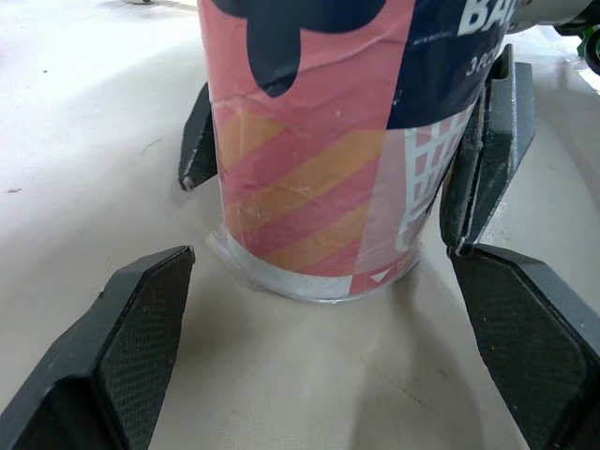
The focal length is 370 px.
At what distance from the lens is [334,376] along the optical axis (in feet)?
0.29

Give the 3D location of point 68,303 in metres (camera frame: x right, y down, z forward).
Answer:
(-0.062, 0.021, 0.097)

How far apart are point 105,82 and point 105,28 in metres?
0.10

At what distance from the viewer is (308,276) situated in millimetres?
96

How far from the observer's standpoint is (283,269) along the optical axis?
0.317ft

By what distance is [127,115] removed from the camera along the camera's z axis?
0.576 feet

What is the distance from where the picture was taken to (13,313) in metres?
0.10

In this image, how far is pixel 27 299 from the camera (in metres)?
0.10

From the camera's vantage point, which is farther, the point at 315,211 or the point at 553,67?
the point at 553,67

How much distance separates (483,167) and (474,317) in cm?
3.7

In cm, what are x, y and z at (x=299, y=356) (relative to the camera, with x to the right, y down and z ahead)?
(0.0, 3.3, 9.1)

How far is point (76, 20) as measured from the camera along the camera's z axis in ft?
0.93

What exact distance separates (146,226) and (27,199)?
0.155 ft

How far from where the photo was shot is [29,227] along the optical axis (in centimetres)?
11.9

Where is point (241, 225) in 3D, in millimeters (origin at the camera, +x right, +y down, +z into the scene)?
(-15, 0, 95)

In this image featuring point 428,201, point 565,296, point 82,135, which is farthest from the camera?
point 82,135

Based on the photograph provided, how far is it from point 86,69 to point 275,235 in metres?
0.20

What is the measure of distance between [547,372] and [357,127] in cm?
5.5

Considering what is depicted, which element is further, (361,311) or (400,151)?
(361,311)

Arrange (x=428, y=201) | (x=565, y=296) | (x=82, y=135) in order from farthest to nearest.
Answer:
(x=82, y=135), (x=428, y=201), (x=565, y=296)

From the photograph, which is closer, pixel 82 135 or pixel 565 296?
pixel 565 296

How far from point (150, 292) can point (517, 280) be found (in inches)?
2.91

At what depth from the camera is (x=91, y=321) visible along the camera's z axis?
2.54 inches
